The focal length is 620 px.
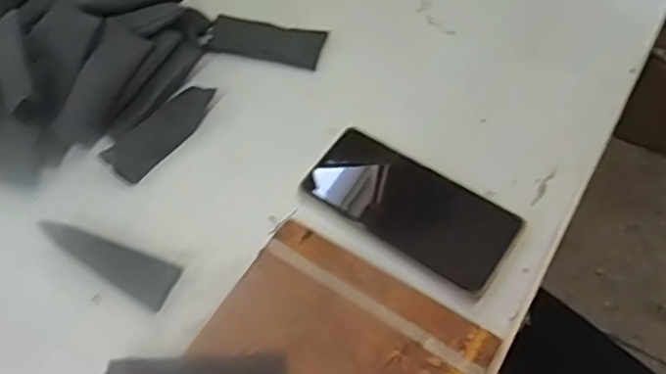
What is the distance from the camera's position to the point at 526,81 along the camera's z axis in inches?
21.25

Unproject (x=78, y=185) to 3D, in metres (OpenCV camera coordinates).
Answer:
(-0.208, -0.001, 0.506)

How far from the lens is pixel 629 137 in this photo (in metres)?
1.394

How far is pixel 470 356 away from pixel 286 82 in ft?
0.925

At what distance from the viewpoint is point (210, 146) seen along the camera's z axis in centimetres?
51.3

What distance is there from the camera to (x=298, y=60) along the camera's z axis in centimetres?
56.2

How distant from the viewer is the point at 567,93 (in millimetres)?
527

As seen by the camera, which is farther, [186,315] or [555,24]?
[555,24]

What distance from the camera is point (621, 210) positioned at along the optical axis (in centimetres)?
134.7

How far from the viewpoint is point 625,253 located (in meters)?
1.294

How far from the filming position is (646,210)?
134.5 centimetres

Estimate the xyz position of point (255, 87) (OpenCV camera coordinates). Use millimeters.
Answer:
(-69, -88, 548)

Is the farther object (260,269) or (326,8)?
(326,8)

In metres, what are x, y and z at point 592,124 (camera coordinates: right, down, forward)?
(0.214, -0.051, 0.511)

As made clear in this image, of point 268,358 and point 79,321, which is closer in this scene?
point 268,358

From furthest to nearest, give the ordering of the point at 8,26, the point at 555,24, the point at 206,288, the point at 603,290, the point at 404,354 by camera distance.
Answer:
the point at 603,290 > the point at 555,24 > the point at 8,26 > the point at 206,288 > the point at 404,354

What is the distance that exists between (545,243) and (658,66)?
93.6 centimetres

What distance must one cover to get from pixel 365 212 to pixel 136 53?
0.785 ft

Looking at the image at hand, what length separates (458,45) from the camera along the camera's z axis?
1.871 ft

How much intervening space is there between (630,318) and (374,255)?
96.2 cm

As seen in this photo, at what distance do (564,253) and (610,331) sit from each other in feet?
0.592

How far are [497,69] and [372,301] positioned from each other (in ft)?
0.818

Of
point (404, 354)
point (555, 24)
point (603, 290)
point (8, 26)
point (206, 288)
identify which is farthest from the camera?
point (603, 290)
